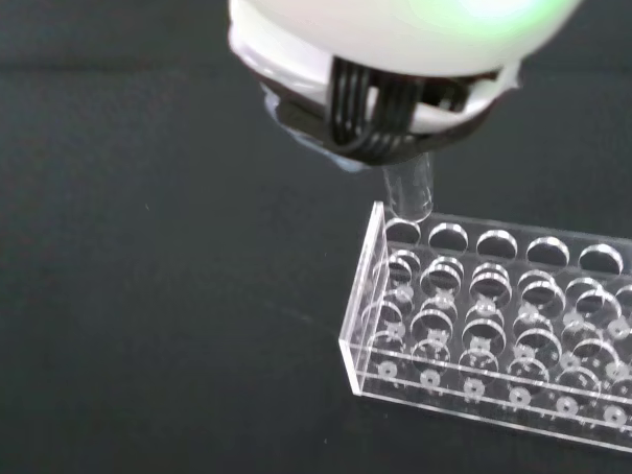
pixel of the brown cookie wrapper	not visible
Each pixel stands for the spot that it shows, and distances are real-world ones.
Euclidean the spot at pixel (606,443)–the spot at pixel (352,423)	5 inches
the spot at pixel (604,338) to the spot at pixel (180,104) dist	13 inches
